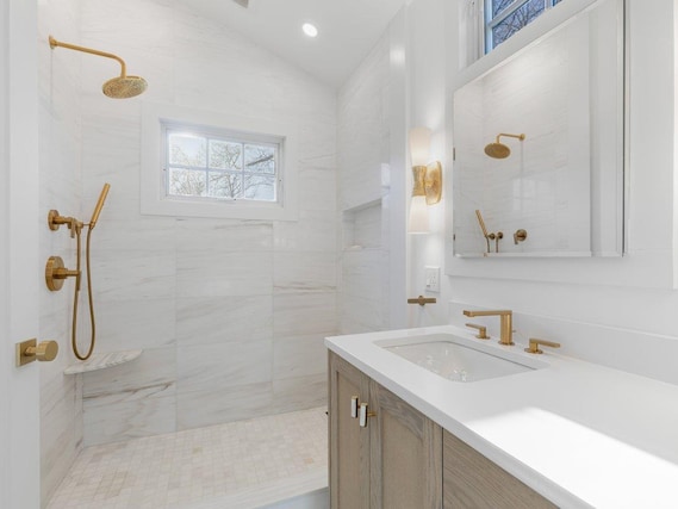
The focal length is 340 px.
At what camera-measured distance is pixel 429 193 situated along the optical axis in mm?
1513

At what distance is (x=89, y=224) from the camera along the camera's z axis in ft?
6.27

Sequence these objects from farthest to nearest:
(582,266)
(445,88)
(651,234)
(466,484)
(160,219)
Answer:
1. (160,219)
2. (445,88)
3. (582,266)
4. (651,234)
5. (466,484)

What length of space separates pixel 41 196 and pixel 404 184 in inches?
65.6

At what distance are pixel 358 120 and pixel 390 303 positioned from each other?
126 cm

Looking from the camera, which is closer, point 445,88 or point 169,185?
point 445,88

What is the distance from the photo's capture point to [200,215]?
228 cm

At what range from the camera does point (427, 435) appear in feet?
2.24

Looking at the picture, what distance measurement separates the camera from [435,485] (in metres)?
0.66

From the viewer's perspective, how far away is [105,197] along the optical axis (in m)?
2.02

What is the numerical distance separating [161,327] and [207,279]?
401 millimetres

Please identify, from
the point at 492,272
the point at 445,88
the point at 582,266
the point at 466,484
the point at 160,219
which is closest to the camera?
the point at 466,484

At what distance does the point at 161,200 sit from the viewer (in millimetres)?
2205

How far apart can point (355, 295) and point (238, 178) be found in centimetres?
119

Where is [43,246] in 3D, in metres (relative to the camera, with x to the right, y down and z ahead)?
(-1.34, -0.04, 1.59)

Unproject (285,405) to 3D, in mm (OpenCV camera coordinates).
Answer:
(-381, 1086, 2448)

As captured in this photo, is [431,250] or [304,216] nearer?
[431,250]

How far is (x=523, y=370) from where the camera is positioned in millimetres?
934

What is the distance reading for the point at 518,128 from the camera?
1142mm

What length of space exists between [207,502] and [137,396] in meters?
1.01

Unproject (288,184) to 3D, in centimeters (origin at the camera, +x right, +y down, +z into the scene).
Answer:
(-36, -51, 248)

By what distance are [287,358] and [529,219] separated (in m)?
1.91

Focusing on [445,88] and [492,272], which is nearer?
[492,272]
